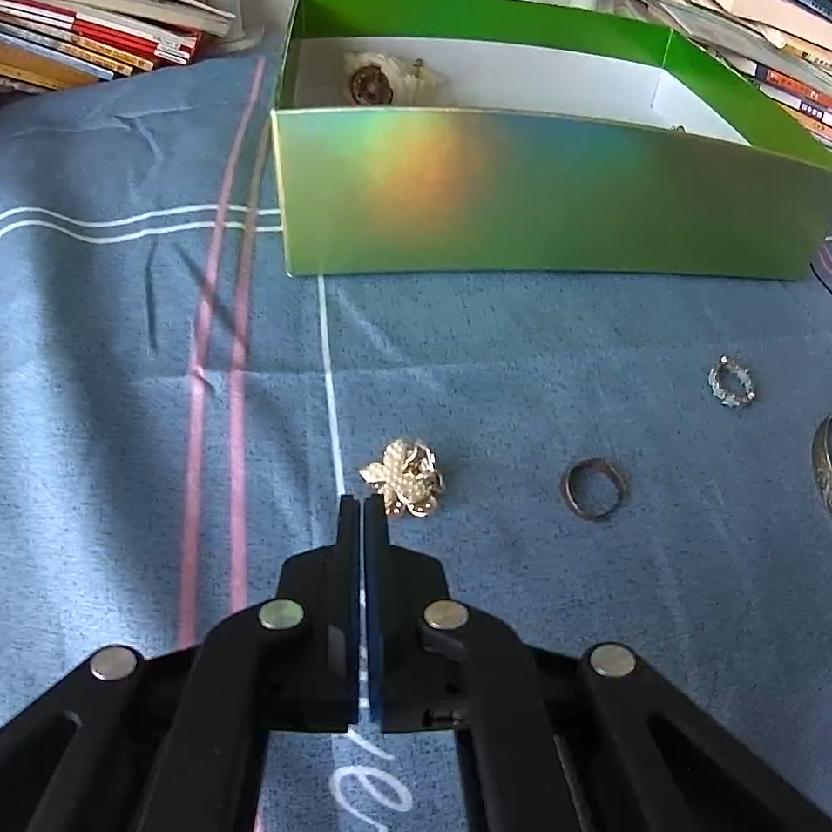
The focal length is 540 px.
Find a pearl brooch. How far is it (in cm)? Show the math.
Location: (403, 478)
Edge pixels: (385, 447), (430, 512)
Size in the image = sqrt((430 - 385)^2 + (512 - 447)^2) = 79 px
True size ≈ 2.3 cm
Depth = focal length * true size / size in the image = 540 * 2.3 / 79 = 15.7 cm
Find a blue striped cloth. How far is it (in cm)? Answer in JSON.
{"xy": [9, 361], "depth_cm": 18.4}
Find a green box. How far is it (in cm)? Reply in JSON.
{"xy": [530, 204], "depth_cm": 18.4}
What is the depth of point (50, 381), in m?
0.17
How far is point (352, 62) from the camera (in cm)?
27.0
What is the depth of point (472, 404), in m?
0.17
